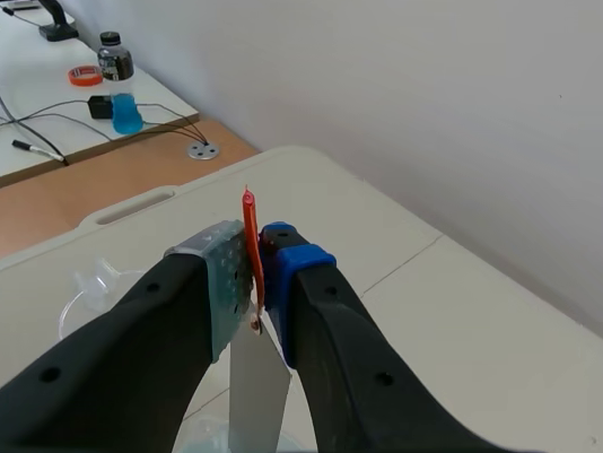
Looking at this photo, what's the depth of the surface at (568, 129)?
53 centimeters.

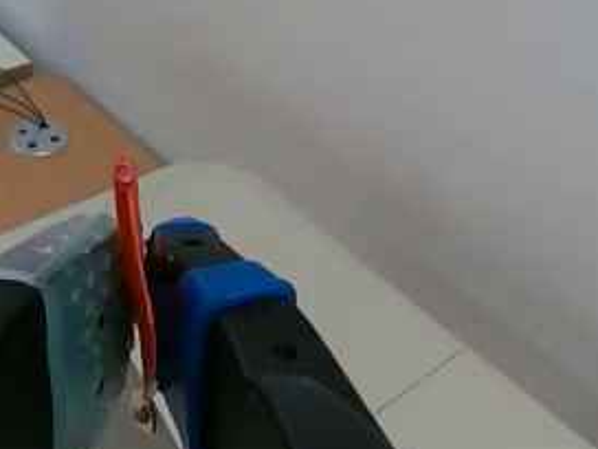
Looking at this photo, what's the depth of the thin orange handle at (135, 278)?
12 centimeters.

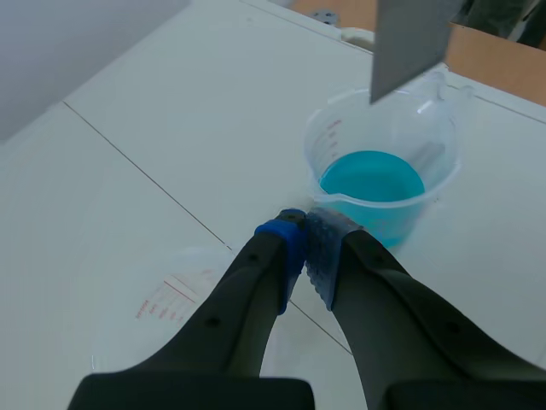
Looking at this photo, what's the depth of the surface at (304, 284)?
25 centimeters.

